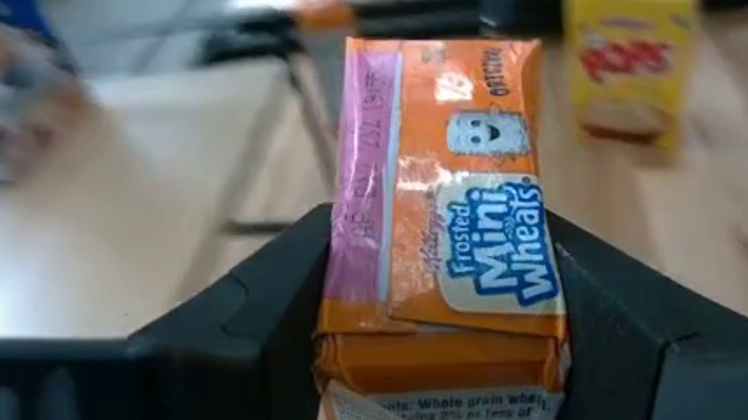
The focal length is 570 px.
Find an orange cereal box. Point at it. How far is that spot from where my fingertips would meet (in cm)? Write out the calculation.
Where the fingertips would meet: at (434, 231), depth ≈ 11.0 cm
Orange cereal box: at (442, 363), depth ≈ 8.0 cm
Ahead = object depth − fingertip depth = 8.0 − 11.0 = -3.0 cm
Right of the fingertips ≈ -0.2 cm
Down from the fingertips ≈ 1.4 cm
Straight-line distance = √(ahead² + right² + down²) = √((-3.0)² + (-0.2)² + 1.4²) = 3.3 cm
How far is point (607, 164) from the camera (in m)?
0.409
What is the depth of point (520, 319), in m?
0.080
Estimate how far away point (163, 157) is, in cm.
27.8
